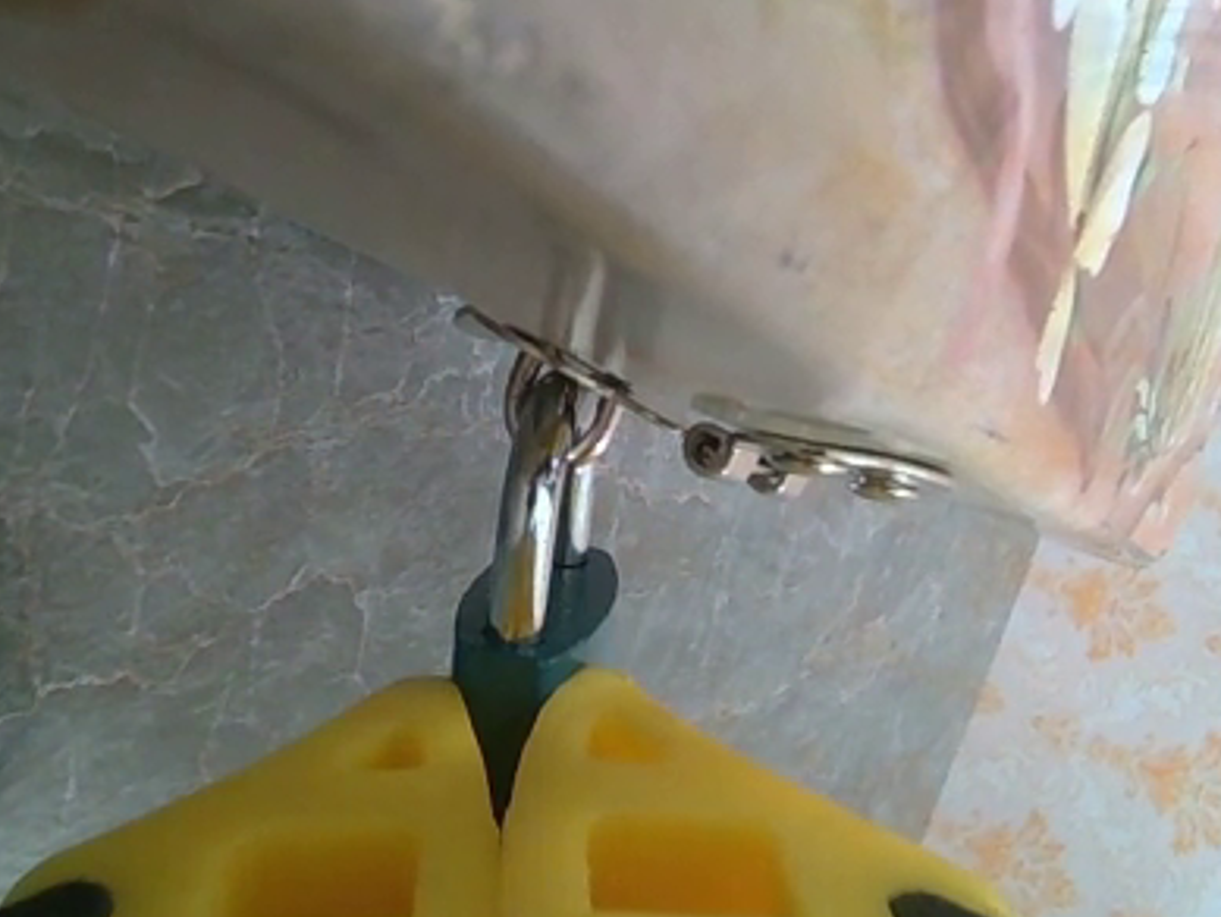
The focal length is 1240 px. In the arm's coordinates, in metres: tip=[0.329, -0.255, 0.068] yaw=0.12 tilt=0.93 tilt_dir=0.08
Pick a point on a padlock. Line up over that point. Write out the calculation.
Padlock: pixel (532, 645)
Where the gripper would land: (47, 487)
Offset right in the picture ≈ 0.003 m
Offset up in the picture ≈ 0.010 m (measured in the arm's xy plane; from this camera angle, the point appears below the landing spot)
Picture right, in the arm's axes = (cos(yaw), sin(yaw)) = (cos(0.12), sin(0.12)) = (0.993, 0.120)
Picture up, in the arm's axes = (-sin(yaw), cos(yaw)) = (-0.120, 0.993)
Move = offset right × picture right + offset up × picture up = 0.003 × (0.993, 0.120) + 0.010 × (-0.120, 0.993) = (0.002, 0.010) m
Target = tip + move = (0.329, -0.255) + (0.002, 0.010) = (0.331, -0.245) m
Length of the move = √(0.002² + 0.010²) = 0.010 m
Already lined up (within 0.02 m)? 0.010 < 0.02, so yes
